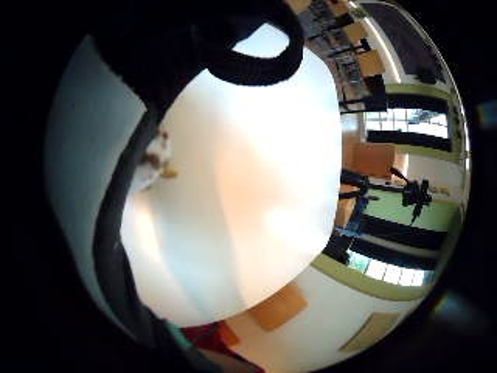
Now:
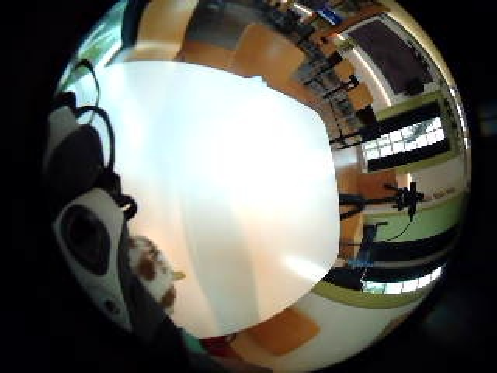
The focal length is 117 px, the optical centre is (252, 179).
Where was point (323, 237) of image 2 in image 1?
[319, 225]
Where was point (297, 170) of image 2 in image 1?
[296, 140]
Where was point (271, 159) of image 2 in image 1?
[246, 120]
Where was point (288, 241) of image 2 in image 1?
[272, 245]
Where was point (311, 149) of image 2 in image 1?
[319, 108]
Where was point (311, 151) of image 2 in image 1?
[319, 110]
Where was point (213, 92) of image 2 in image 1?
out of view
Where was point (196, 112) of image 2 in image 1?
out of view
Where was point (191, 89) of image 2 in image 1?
out of view
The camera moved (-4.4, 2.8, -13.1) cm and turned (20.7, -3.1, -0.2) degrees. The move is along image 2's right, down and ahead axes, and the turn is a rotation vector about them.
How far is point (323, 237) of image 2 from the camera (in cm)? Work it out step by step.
In image 1: (319, 225)
Lens distortion: too large to triangulate
Depth by eye ~ 36.3 cm
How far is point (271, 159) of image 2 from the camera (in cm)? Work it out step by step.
In image 1: (246, 120)
Lens distortion: small
Corrected for the turn = (246, 120) rotated by (-20.7, 3.1, 0.2) degrees = (253, 167)
Parallax in x = 253 - 271 = -18 px
Pixels from centre = 253 - 252 = 1 px
Depth = (focal length * move right - pixels from centre * move ahead) / parallax = (117 * (-4.4) - 1 * (-13.1)) / (-18) = (-514.8 - (-13.1)) / (-18) = -501.7 / (-18) = 27.9 cm
